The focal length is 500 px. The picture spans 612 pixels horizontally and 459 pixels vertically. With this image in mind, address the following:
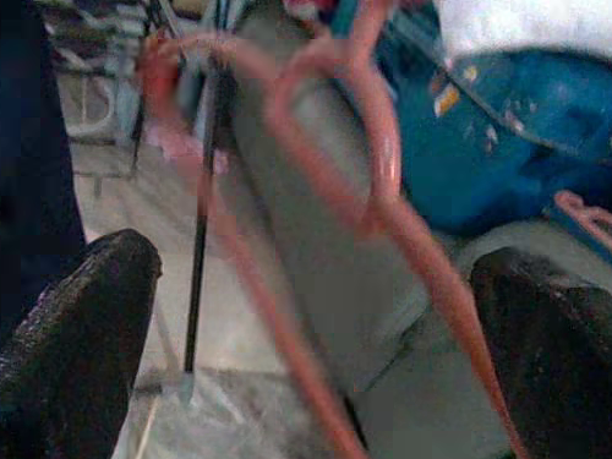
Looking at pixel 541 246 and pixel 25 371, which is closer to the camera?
pixel 25 371

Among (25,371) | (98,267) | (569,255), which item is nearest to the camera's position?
(25,371)

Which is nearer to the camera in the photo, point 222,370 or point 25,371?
point 25,371

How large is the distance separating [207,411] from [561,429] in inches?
34.24

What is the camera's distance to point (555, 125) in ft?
2.079

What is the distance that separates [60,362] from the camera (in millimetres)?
61

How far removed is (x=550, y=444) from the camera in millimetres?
78

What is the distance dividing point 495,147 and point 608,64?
183 millimetres

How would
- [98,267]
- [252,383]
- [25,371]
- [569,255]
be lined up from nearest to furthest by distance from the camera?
[25,371] < [98,267] < [569,255] < [252,383]

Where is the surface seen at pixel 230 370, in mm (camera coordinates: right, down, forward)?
(-145, 274, 946)

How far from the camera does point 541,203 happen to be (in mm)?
707

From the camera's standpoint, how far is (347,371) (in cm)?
91.1

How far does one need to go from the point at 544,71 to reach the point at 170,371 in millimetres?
756

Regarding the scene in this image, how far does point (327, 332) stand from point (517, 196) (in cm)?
44.0

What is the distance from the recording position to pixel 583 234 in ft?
1.950

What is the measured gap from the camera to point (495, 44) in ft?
1.978

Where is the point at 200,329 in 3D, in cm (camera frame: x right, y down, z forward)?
(-21.4, 20.5, 98.9)

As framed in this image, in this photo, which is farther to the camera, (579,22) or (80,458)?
(579,22)

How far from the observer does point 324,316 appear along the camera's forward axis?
0.968 m

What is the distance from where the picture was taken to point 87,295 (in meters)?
0.071

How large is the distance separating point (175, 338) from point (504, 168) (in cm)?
65.8

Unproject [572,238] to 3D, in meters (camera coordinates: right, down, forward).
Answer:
(0.316, 0.011, 0.606)

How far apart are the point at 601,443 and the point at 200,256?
2.450 ft
